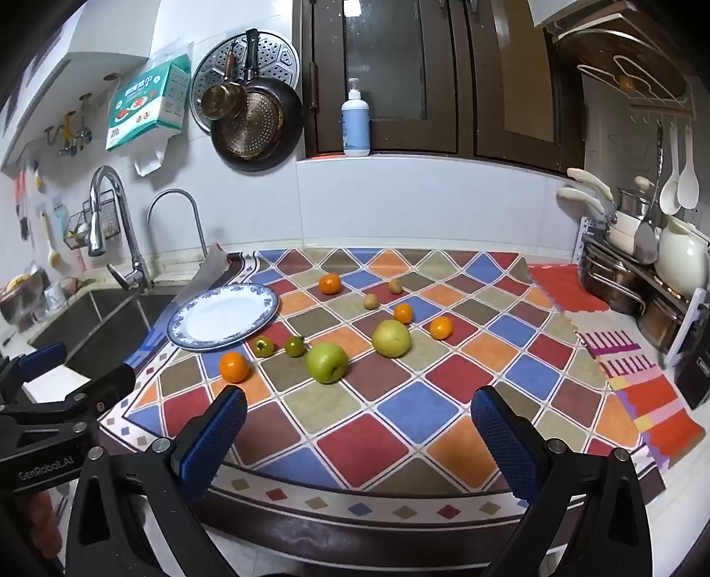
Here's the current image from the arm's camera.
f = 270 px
<question>left or right: which way does the orange @ 233,363 go to reach the pale yellow-green round fruit @ 390,337?
[A] left
[B] right</question>
<answer>B</answer>
<question>Considering the gripper fingers open to 10 centimeters, is the green apple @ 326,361 narrow enough to fit between them?
[A] No
[B] Yes</question>
<answer>B</answer>
<question>Does the pale yellow-green round fruit @ 390,337 have a width below 3 centimeters?
[A] Yes
[B] No</question>
<answer>B</answer>
<question>In comparison to the plate @ 222,315, how is the orange @ 233,363 placed relative to the camera: farther or closer?
[A] farther
[B] closer</question>
<answer>B</answer>
<question>To get the pale yellow-green round fruit @ 390,337 over to the plate @ 222,315, would it have to go right or left in the image?
[A] left
[B] right</question>
<answer>A</answer>
<question>Is the green apple closer to the camera or farther from it than the plate @ 222,315?
[A] farther
[B] closer</question>
<answer>B</answer>
